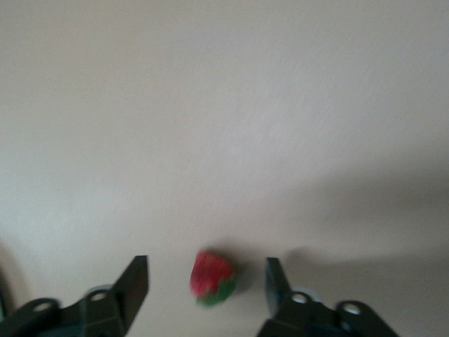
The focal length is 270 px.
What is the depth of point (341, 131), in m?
0.162
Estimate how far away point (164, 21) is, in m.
0.209
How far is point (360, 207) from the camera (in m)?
0.160
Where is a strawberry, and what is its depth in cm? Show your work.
Location: (212, 277)
Edges: (205, 305), (220, 255)
Size in the image = √((220 - 205)² + (305 - 255)²) = 52 px
True size ≈ 3.4 cm
Distance = focal length · true size / size in the image = 270 · 3.4 / 52 = 17.7 cm
